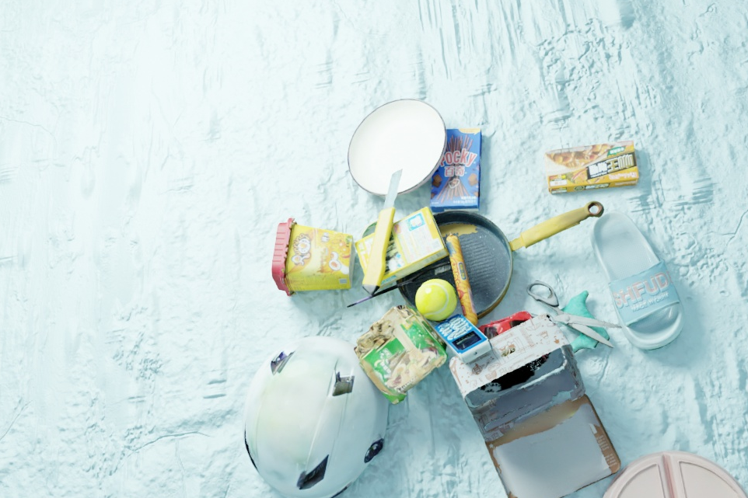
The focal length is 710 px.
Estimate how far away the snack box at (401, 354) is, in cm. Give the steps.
Edges: (370, 379), (429, 325)
Actual size ≈ 12.5 cm
Size in the image = sqrt((429 - 370)^2 + (379 - 325)^2) = 80 px
Depth = focal length * actual size / size in the image = 710 * 12.5 / 80 = 110.9 cm
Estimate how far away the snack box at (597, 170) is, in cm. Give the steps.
Edges: (545, 172), (636, 162)
Actual size ≈ 15.8 cm
Size in the image = sqrt((636 - 545)^2 + (172 - 162)^2) = 92 px
Depth = focal length * actual size / size in the image = 710 * 15.8 / 92 = 121.9 cm
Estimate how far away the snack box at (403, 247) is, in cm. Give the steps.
Edges: (359, 262), (440, 232)
Actual size ≈ 14.2 cm
Size in the image = sqrt((440 - 359)^2 + (262 - 232)^2) = 86 px
Depth = focal length * actual size / size in the image = 710 * 14.2 / 86 = 117.2 cm
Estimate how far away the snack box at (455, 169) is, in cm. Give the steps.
Edges: (457, 128), (454, 209)
Actual size ≈ 14.4 cm
Size in the image = sqrt((457 - 454)^2 + (209 - 128)^2) = 81 px
Depth = focal length * actual size / size in the image = 710 * 14.4 / 81 = 126.2 cm
